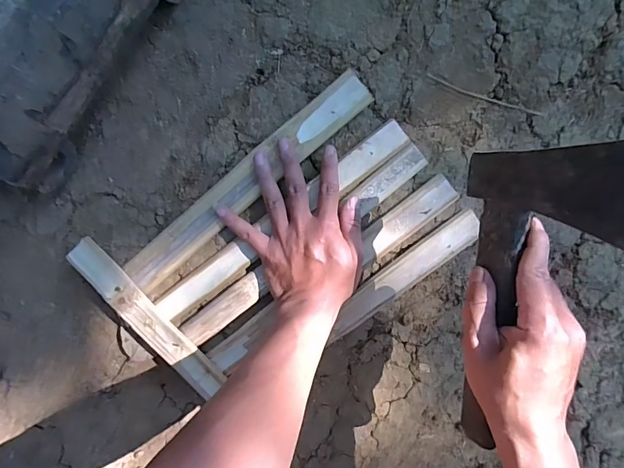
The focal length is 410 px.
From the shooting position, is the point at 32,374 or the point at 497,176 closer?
the point at 497,176

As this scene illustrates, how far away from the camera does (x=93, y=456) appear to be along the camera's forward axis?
0.474m

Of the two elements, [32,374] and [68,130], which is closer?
[68,130]

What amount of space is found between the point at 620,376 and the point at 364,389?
0.310m

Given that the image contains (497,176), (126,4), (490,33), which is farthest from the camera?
(490,33)

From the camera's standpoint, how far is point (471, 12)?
0.433 m

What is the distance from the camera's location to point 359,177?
1.417ft

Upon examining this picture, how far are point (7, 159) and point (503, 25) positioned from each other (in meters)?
0.503

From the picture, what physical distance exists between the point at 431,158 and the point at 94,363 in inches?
17.57

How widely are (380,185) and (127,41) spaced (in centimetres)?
30.5

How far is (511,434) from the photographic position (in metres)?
0.290

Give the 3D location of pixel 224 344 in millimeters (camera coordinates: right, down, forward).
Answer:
(-98, 123, 452)

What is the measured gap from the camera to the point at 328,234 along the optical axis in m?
0.403

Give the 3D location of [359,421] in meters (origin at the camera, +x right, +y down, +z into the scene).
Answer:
(0.055, 0.219, 0.474)

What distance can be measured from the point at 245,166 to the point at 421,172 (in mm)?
192

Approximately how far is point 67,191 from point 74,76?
0.133 metres

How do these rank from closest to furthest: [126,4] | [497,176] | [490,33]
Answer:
1. [497,176]
2. [126,4]
3. [490,33]

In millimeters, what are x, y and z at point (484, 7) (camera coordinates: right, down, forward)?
(183, -241, 433)

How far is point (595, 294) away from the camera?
48.5cm

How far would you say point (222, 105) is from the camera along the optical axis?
43.9 centimetres

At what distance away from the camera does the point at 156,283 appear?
437 mm

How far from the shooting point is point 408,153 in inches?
17.01

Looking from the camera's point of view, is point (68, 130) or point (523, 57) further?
point (523, 57)
